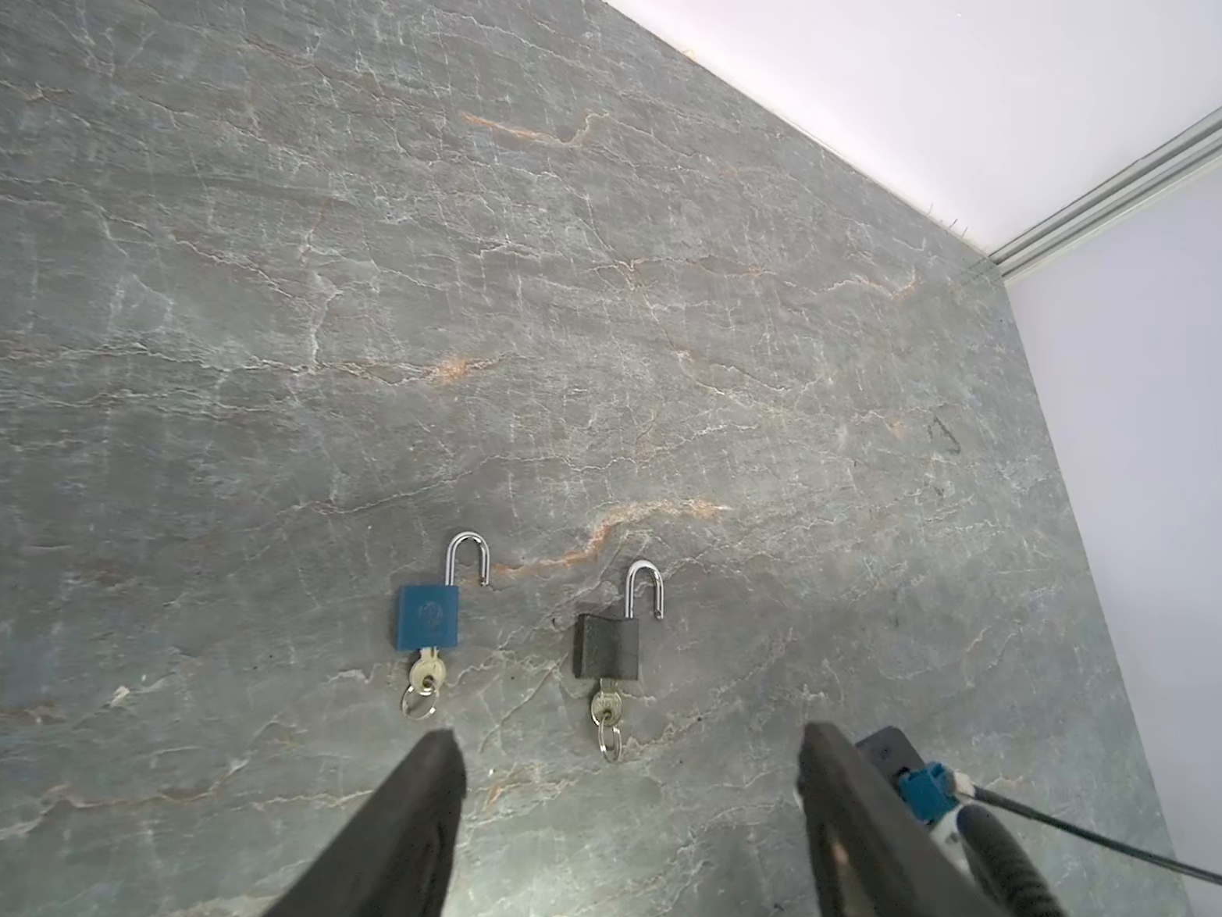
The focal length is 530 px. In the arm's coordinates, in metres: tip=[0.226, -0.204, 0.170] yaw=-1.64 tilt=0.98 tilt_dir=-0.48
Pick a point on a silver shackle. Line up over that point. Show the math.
Silver shackle: at (468, 535)
Where the gripper would land: (422, 732)
Error right in the picture ≈ 0.009 m
Error up in the picture ≈ 0.079 m
Picture right, in the arm's axes = (cos(yaw), sin(yaw)) = (cos(-1.64), sin(-1.64)) = (-0.069, -0.998)
Picture up, in the arm's axes = (-sin(yaw), cos(yaw)) = (0.998, -0.069)
Move = error right × picture right + error up × picture up = 0.009 × (-0.069, -0.998) + 0.079 × (0.998, -0.069) = (0.078, -0.014) m
Goal = tip + move = (0.226, -0.204) + (0.078, -0.014) = (0.304, -0.218) m
Distance to move = √(0.078² + (-0.014)²) = 0.079 m
Lined up before moving (within 0.02 m)? 0.079 ≥ 0.02, so no
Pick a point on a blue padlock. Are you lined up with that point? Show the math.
Blue padlock: at (426, 603)
Where the gripper would land: (422, 732)
Error right in the picture ≈ -0.007 m
Error up in the picture ≈ 0.047 m
Picture right, in the arm's axes = (cos(yaw), sin(yaw)) = (cos(-1.64), sin(-1.64)) = (-0.069, -0.998)
Picture up, in the arm's axes = (-sin(yaw), cos(yaw)) = (0.998, -0.069)
Move = error right × picture right + error up × picture up = -0.007 × (-0.069, -0.998) + 0.047 × (0.998, -0.069) = (0.047, 0.004) m
Goal = tip + move = (0.226, -0.204) + (0.047, 0.004) = (0.273, -0.200) m
Distance to move = √(0.047² + 0.004²) = 0.047 m
Lined up (within 0.02 m)? 0.047 ≥ 0.02, so no
